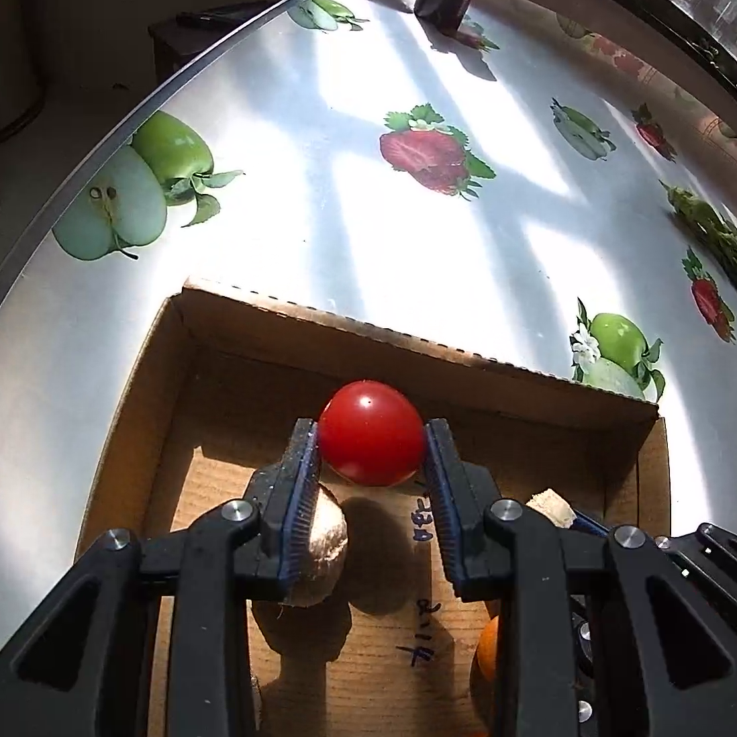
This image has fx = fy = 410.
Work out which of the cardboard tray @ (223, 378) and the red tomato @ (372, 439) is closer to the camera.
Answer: It's the red tomato.
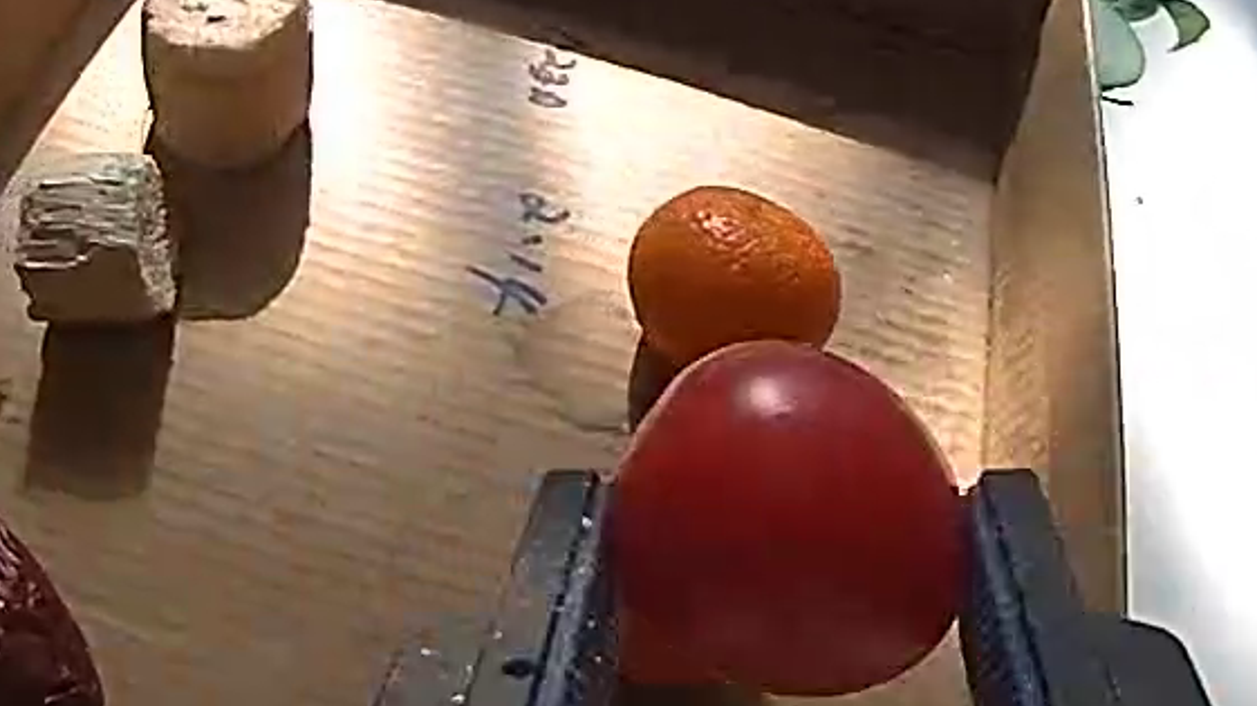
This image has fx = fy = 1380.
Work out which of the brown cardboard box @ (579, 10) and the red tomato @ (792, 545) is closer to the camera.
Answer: It's the red tomato.
